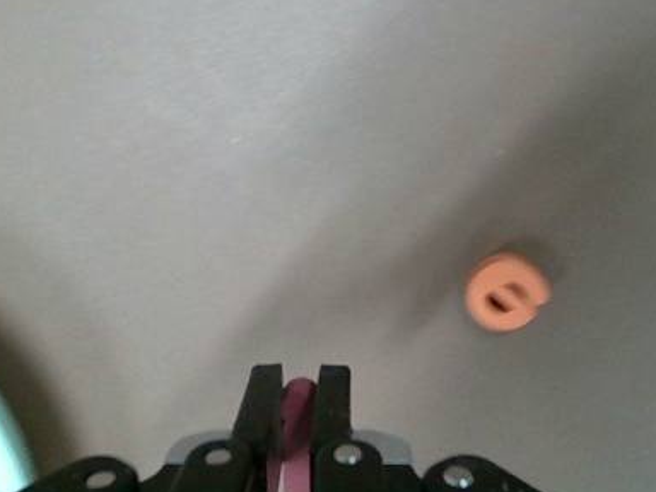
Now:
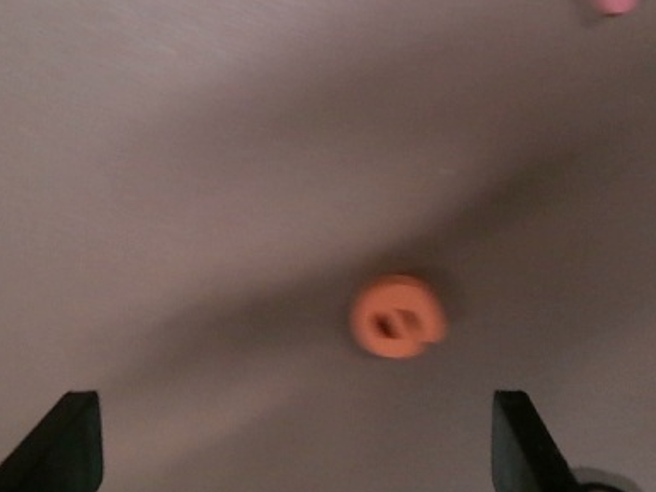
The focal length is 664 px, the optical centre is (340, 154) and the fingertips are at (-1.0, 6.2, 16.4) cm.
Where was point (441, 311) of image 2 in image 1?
[541, 275]
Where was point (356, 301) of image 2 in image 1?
[465, 290]
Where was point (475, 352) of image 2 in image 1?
[586, 302]
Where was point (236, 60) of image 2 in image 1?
[290, 127]
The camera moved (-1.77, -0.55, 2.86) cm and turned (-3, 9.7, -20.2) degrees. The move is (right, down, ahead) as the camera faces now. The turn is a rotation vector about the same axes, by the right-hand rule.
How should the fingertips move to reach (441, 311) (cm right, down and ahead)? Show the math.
Same point in image 1: (541, 275)
Lens distortion: small
Corrected for the turn = (541, 275) rotated by (3, -9.7, 20.2) degrees = (379, 277)
Parallax in x = 379 - 441 = -62 px
Pixels from centre = 379 - 340 = 39 px
Depth = (focal length * move right - pixels from centre * move ahead) / parallax = (664 * (-1.77) - 39 * 2.86) / (-62) = (-1175.28 - 111.54) / (-62) = -1286.82 / (-62) = 20.8 cm
Right of the camera = (x - centre x) * depth / focal length = (441 - 340) * 20.8 / 664 = 3.2 cm
Down from the camera = (y - centre y) * depth / focal length = (311 - 154) * 20.8 / 664 = 4.9 cm
Offset = (right, down, depth) - fingertips = (3.2, 4.9, 20.8) - (-1.0, 6.2, 16.4) = (4.2, -1.3, 4.4) cm
Between the fingers? no
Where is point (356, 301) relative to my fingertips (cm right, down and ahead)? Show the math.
Same point in image 1: (465, 290)
Lens distortion: small
Corrected for the turn = (465, 290) rotated by (3, -9.7, 20.2) degrees = (306, 268)
Parallax in x = 306 - 356 = -50 px
Pixels from centre = 306 - 340 = -34 px
Depth = (focal length * move right - pixels from centre * move ahead) / parallax = (664 * (-1.77) - (-34) * 2.86) / (-50) = (-1175.28 - (-97.24)) / (-50) = -1078.04 / (-50) = 21.6 cm
Right of the camera = (x - centre x) * depth / focal length = (356 - 340) * 21.6 / 664 = 0.5 cm
Down from the camera = (y - centre y) * depth / focal length = (301 - 154) * 21.6 / 664 = 4.8 cm
Offset = (right, down, depth) - fingertips = (0.5, 4.8, 21.6) - (-1.0, 6.2, 16.4) = (1.5, -1.4, 5.2) cm
Between the fingers? no
